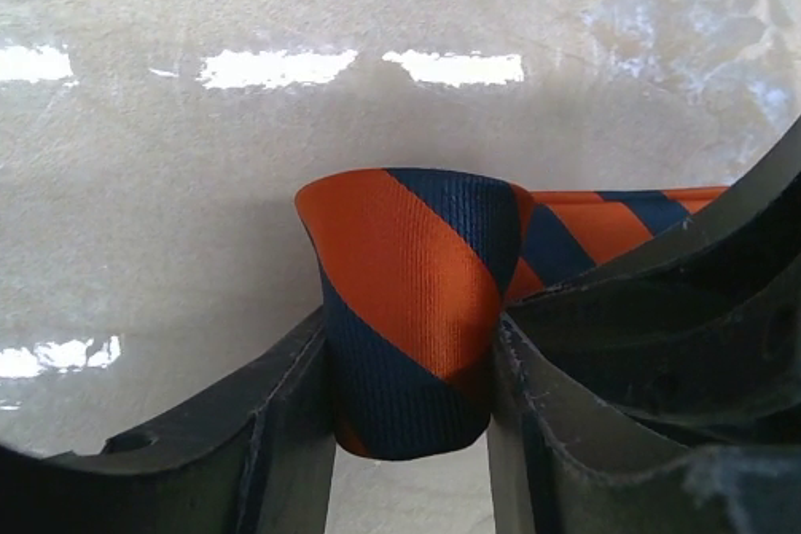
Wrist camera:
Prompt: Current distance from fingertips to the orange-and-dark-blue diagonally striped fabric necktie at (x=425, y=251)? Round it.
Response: 4 centimetres.

